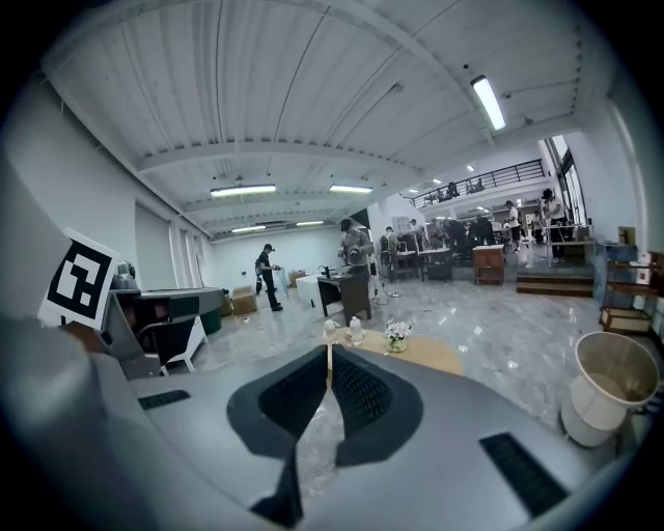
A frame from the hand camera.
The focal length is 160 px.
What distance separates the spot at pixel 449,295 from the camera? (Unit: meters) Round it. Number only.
2.42
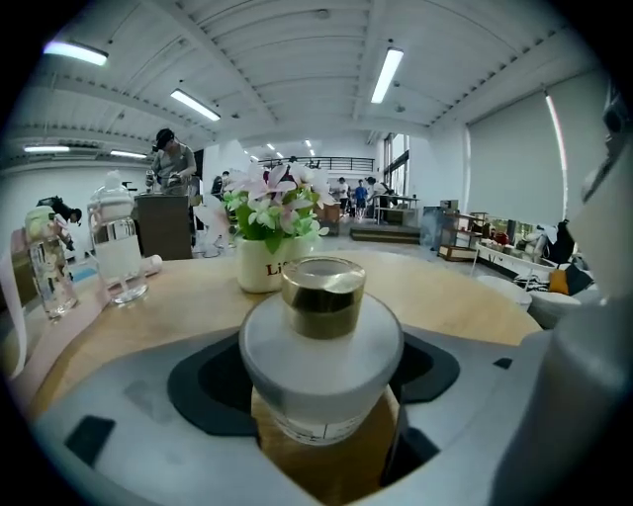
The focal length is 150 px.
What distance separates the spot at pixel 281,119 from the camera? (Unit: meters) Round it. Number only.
2.74
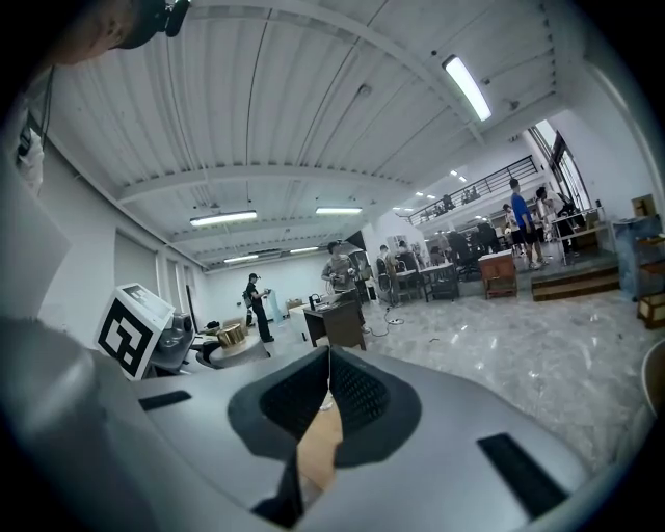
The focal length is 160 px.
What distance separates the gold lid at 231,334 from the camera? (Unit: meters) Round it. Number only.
0.15
